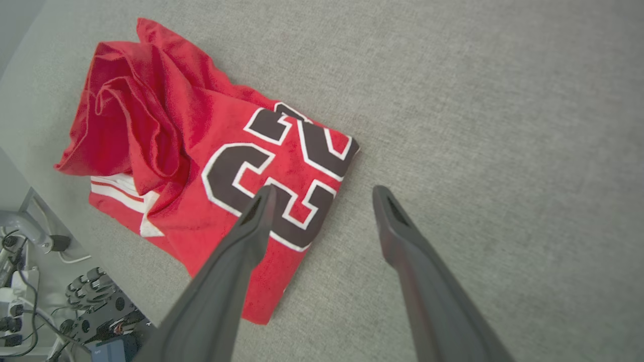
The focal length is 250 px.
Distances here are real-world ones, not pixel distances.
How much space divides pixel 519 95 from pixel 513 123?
20 millimetres

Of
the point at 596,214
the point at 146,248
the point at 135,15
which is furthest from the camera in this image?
the point at 135,15

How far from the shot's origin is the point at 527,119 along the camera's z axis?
148mm

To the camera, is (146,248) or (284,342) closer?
(284,342)

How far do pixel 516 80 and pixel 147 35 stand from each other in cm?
26.7

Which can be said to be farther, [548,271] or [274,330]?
[274,330]

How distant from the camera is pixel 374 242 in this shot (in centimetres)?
15.8

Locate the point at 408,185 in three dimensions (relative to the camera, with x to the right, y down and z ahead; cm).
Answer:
(5.6, 0.5, 15.8)

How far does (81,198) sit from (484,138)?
373 mm

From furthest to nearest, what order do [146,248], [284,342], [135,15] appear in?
[135,15] → [146,248] → [284,342]

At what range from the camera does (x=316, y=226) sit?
0.487ft

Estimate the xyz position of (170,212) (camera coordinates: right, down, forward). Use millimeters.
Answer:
(-102, 24, 165)

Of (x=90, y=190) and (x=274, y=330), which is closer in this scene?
(x=274, y=330)

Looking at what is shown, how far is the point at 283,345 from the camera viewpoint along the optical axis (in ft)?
0.551

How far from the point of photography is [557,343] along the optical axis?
12.5cm

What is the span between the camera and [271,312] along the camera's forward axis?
16.3 cm

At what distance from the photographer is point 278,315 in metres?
0.171

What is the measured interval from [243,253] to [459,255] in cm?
12.8

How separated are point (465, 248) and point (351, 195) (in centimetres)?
7.5

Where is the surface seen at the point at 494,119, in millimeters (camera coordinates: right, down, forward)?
(109, -37, 153)

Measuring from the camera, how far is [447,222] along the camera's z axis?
0.148m

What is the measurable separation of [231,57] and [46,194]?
28.4cm

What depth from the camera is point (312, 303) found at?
0.539 ft
